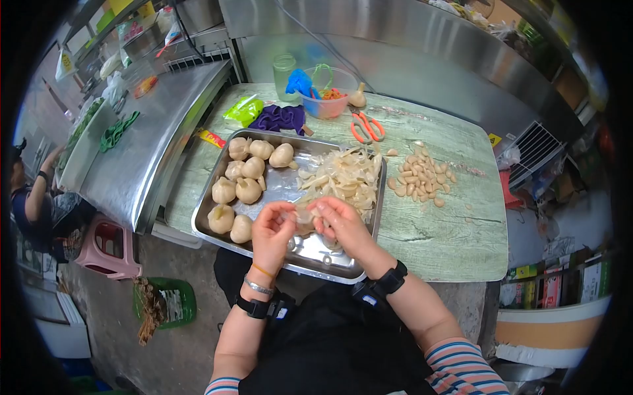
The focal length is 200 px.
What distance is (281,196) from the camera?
1.486ft

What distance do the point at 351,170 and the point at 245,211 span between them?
250 millimetres

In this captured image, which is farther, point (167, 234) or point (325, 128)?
point (167, 234)

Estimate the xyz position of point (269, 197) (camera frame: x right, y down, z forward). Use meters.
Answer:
(-0.112, 0.004, 0.452)

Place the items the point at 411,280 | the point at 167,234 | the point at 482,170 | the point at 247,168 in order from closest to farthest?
the point at 411,280 < the point at 247,168 < the point at 482,170 < the point at 167,234

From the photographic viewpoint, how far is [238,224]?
0.386 m

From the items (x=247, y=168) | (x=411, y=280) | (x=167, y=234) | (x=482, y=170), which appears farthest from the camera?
(x=167, y=234)

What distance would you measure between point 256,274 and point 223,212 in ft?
0.506

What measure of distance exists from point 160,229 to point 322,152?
0.831 m

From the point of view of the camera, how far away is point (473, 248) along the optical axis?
0.398m

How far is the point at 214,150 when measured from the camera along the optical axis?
51.0 centimetres

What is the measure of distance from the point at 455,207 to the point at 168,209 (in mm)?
765

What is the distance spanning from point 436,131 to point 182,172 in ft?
2.538

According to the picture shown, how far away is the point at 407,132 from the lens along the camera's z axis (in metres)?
0.526

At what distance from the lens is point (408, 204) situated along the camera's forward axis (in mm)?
445

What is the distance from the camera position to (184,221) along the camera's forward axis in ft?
1.409

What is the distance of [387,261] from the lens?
0.304m

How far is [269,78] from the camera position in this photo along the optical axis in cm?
62.5

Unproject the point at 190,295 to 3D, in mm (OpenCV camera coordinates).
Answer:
(-641, 496, 774)

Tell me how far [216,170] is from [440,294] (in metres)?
1.113

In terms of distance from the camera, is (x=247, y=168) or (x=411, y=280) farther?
(x=247, y=168)

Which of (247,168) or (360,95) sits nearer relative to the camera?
(247,168)

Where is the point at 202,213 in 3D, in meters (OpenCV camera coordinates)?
(-0.261, 0.039, 0.400)
